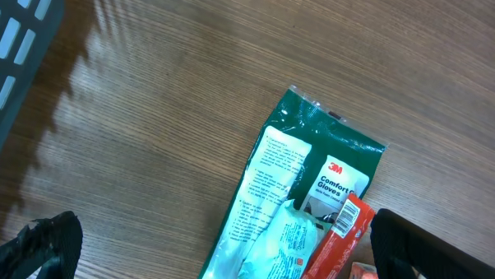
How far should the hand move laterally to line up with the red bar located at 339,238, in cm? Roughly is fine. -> right by 10 cm
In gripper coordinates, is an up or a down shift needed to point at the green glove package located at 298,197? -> down
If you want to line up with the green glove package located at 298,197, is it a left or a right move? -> right
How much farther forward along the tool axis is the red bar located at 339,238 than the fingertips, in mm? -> 102 mm
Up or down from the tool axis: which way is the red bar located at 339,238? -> down
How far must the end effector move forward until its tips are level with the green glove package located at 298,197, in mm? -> 144 mm
